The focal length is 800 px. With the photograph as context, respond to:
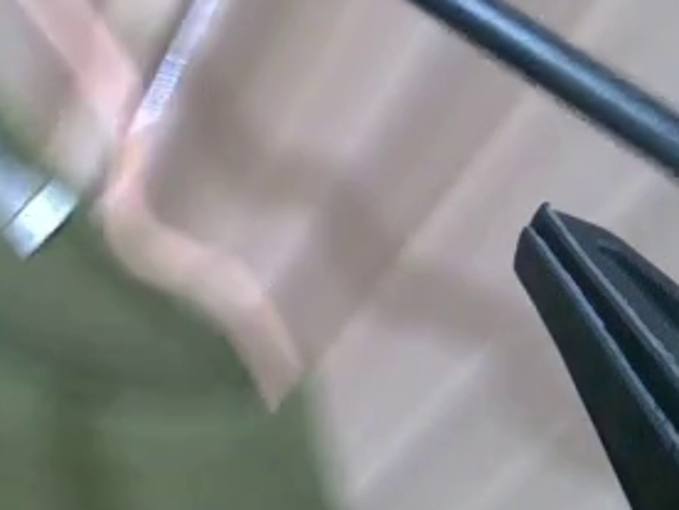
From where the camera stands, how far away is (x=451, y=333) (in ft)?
2.170

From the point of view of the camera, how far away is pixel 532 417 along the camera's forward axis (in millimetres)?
681

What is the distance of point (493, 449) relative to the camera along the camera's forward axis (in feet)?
2.312

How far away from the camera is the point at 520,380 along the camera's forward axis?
26.25 inches

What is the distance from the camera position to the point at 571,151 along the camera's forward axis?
57.5cm

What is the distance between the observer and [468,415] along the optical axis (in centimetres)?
69.3

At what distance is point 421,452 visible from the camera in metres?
0.722

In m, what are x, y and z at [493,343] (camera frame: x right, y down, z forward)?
(0.114, 0.069, 0.657)

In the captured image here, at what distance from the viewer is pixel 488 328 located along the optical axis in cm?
65.1

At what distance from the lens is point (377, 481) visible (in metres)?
0.753
